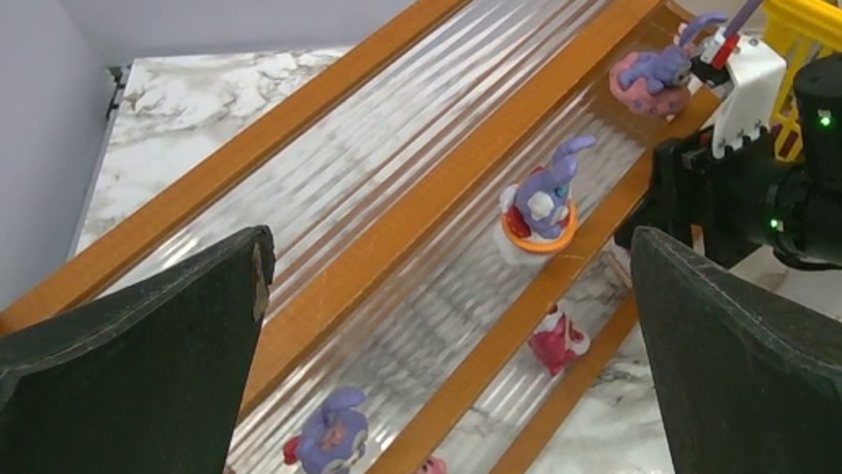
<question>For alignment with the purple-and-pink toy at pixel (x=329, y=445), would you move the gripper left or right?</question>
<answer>left</answer>
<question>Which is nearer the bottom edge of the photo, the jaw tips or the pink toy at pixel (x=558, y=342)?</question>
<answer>the pink toy at pixel (x=558, y=342)</answer>
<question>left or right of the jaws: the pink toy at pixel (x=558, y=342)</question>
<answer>right</answer>
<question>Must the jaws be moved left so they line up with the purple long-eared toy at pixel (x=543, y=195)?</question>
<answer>no</answer>
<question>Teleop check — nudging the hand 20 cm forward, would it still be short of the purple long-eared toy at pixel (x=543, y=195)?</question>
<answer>no</answer>
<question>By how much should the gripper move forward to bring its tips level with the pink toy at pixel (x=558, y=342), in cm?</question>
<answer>about 12.5 cm</answer>
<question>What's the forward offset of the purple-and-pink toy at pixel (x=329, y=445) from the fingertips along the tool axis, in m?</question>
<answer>about 0.011 m</answer>
